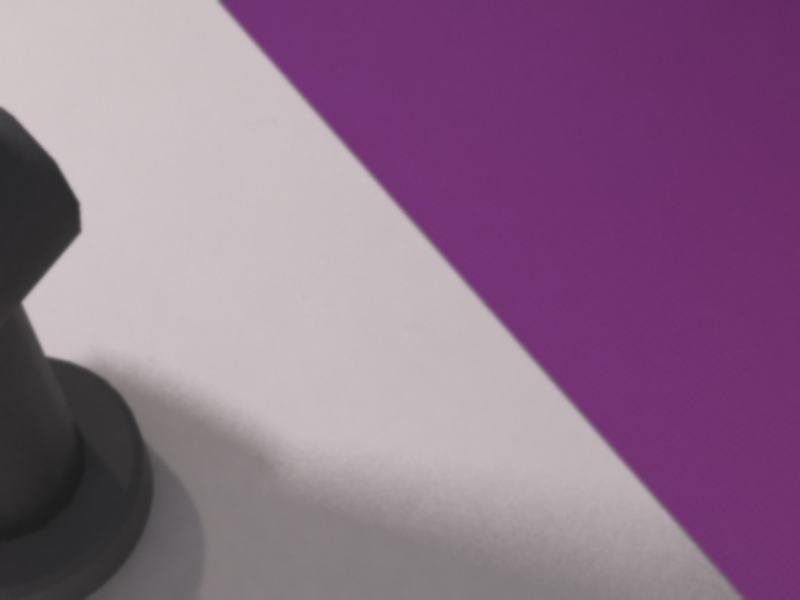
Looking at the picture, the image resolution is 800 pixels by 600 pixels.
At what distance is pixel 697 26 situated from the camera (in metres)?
2.066

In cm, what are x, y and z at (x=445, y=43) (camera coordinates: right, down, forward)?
(7.0, -39.5, 204.7)

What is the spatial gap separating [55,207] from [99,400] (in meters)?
0.174

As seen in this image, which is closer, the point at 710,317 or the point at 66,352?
the point at 66,352

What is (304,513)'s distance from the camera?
1.989 ft

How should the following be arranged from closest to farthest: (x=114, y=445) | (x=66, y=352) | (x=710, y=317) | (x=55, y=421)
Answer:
(x=55, y=421) → (x=114, y=445) → (x=66, y=352) → (x=710, y=317)

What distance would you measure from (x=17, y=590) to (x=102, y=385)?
99 mm

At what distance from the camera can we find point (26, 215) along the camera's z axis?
1.418 feet

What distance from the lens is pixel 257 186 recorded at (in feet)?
2.321

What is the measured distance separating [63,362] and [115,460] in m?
0.058

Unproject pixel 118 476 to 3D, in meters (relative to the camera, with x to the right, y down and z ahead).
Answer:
(-0.122, 0.077, 0.578)

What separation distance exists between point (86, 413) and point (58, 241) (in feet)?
0.524

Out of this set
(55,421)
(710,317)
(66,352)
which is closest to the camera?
(55,421)

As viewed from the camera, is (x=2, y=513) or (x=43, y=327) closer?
(x=2, y=513)

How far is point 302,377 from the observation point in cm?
64.5

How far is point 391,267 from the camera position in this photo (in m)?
0.679

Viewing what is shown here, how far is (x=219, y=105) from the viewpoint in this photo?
29.05 inches

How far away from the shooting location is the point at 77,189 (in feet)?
2.318

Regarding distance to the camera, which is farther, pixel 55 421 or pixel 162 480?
pixel 162 480

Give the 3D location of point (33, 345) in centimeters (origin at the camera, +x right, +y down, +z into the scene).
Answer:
(-13.9, 1.7, 50.3)

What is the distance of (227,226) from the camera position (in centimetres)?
69.3

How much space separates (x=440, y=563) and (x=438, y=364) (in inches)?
4.02

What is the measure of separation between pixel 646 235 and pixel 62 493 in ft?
4.559
